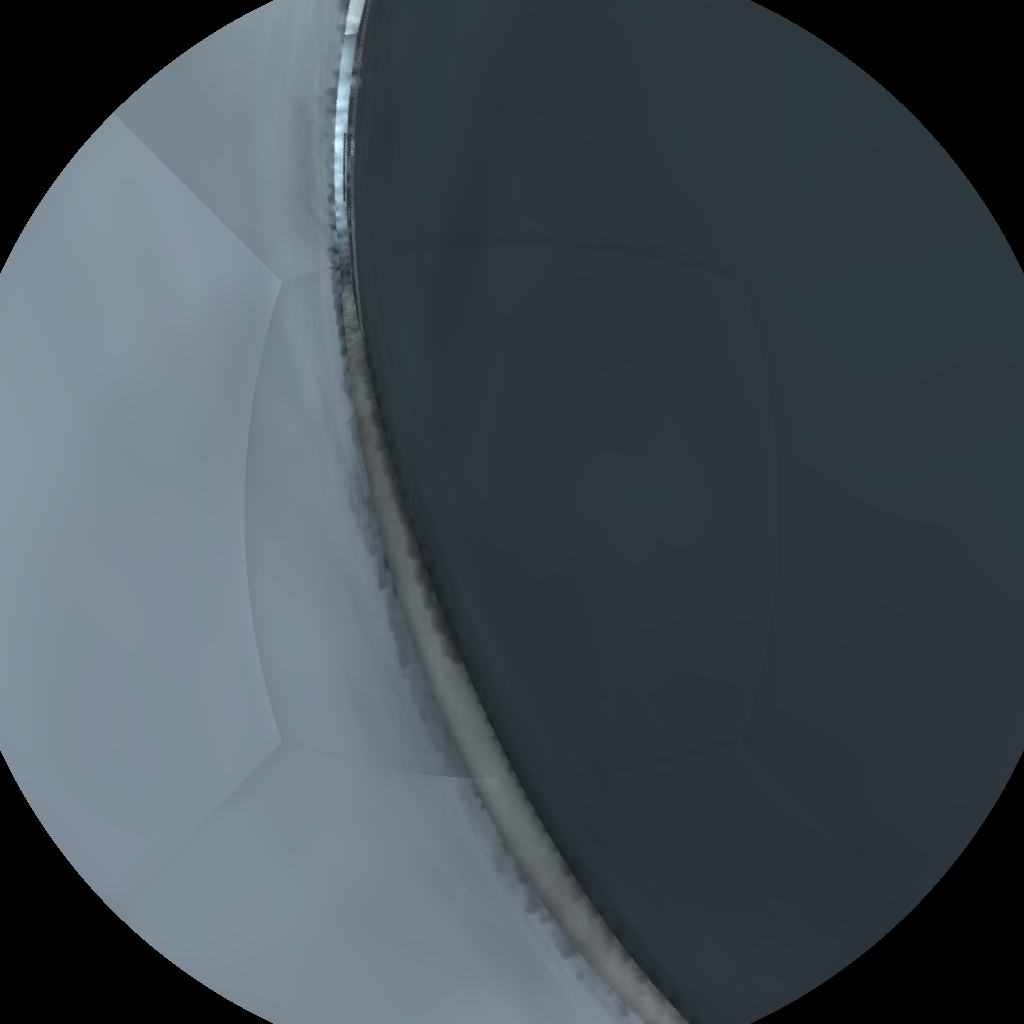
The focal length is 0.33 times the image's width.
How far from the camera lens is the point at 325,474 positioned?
30.8 cm

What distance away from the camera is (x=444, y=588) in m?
0.71

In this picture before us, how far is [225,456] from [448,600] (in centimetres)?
65.7

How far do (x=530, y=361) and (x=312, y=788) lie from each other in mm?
169

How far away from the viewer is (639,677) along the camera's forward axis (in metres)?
0.11

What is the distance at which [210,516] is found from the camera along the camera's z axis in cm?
7.2

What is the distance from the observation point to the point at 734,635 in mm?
68

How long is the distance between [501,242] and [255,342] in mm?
137

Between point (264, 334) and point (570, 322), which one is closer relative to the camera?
point (570, 322)

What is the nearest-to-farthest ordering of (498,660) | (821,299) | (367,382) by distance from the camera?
(821,299) < (498,660) < (367,382)

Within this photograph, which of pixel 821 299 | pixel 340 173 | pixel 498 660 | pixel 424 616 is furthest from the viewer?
pixel 340 173

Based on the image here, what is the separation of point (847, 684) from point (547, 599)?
0.15 metres

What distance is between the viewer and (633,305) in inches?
2.73

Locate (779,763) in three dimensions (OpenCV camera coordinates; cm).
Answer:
(7.2, 6.8, 5.3)

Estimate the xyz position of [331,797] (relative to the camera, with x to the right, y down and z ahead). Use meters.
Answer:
(-0.061, 0.096, 0.074)

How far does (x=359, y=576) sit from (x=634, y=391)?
0.36 m

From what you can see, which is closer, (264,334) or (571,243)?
(571,243)

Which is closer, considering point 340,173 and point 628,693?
point 628,693

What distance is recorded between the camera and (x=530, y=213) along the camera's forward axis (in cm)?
8.8

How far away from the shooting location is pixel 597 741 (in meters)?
0.17

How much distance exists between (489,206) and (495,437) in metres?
0.12

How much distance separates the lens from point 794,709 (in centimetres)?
5.1

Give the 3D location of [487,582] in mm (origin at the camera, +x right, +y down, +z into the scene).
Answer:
(-22, 63, 299)
